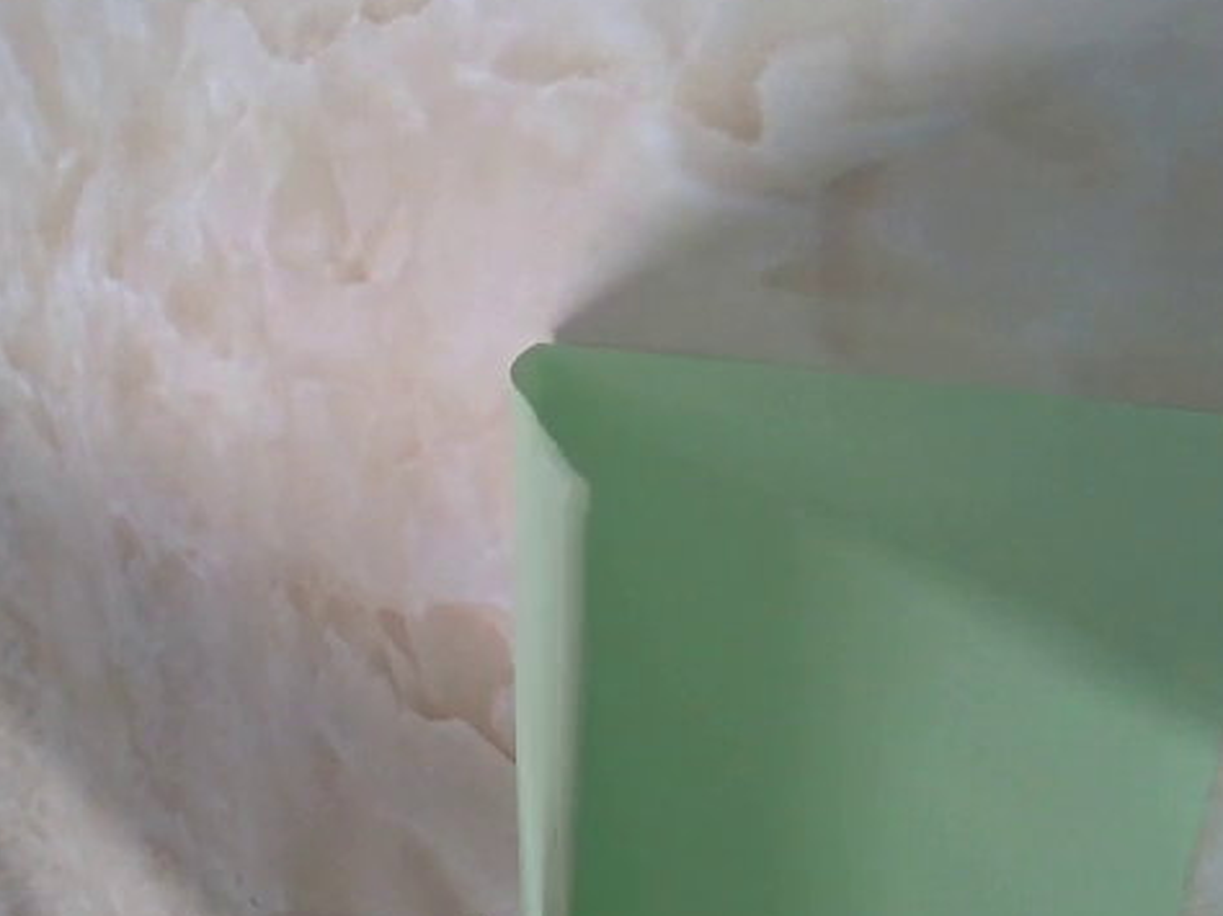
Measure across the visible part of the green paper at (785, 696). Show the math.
Actual size ≈ 10.1 cm
Endpoints: (519, 632), (1206, 799)
Size in the image = √((1206 − 519)² + (799 − 632)²) = 707 px
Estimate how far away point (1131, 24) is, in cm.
9.6
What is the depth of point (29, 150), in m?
0.295
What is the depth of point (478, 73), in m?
0.159
